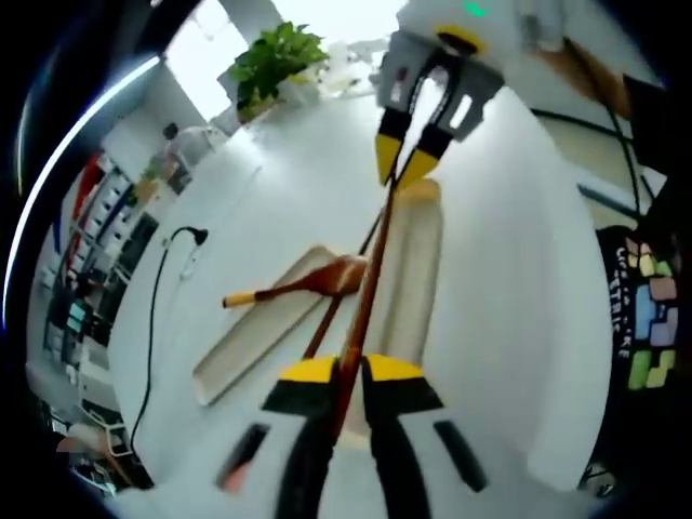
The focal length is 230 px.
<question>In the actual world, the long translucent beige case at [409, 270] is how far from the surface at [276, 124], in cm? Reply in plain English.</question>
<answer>It's about 73.5 centimeters.</answer>
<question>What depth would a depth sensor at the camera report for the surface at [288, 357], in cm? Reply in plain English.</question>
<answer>18.4 centimeters.</answer>
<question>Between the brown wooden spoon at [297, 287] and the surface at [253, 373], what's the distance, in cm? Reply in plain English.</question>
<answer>About 10.0 centimeters apart.</answer>
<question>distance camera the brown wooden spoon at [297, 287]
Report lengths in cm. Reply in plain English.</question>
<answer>The brown wooden spoon at [297, 287] sits about 21.2 centimeters away.</answer>
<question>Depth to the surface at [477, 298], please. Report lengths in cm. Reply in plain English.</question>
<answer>Its depth is about 15.3 centimeters.</answer>
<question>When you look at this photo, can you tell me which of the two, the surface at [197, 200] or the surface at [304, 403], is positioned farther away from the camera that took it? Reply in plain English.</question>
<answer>The surface at [197, 200], I'd say.</answer>
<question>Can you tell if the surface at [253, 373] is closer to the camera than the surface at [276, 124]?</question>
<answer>Yes.</answer>
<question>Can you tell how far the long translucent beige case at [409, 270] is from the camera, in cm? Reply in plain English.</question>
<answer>The depth is 18.9 centimeters.</answer>
